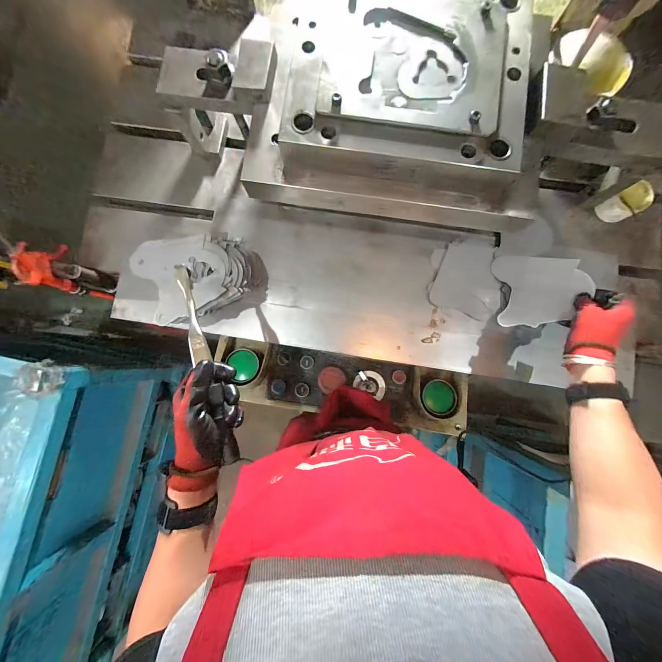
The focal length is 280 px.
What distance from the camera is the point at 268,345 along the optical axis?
0.59 m

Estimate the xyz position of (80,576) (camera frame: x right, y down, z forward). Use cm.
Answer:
(-62.3, 60.9, 70.1)

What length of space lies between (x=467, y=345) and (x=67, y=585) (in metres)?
1.06

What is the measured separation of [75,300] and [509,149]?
180.1cm

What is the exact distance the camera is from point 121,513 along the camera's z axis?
80.8cm

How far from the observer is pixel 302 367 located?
0.60 meters

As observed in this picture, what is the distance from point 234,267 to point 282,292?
0.379 ft

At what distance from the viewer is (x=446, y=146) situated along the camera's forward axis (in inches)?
14.74

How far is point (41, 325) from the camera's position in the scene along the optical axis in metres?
1.32

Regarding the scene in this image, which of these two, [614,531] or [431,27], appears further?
[431,27]

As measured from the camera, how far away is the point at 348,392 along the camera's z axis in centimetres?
49.5

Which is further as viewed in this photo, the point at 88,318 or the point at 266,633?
the point at 88,318

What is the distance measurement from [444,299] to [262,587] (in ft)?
1.63

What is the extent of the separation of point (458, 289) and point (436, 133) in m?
0.27

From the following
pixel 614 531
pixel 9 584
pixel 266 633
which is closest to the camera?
pixel 266 633

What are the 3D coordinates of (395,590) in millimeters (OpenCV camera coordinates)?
(39, 160, 174)

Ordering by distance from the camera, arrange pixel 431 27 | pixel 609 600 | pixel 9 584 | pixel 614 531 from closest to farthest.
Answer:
pixel 609 600
pixel 614 531
pixel 431 27
pixel 9 584

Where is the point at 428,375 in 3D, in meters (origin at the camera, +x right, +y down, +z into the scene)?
(0.210, 0.096, 0.607)

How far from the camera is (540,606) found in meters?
0.16

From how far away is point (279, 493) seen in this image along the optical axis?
23.8cm

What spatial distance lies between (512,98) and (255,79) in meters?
0.36

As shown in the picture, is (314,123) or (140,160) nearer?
(314,123)

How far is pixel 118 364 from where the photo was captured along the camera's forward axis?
0.98 m
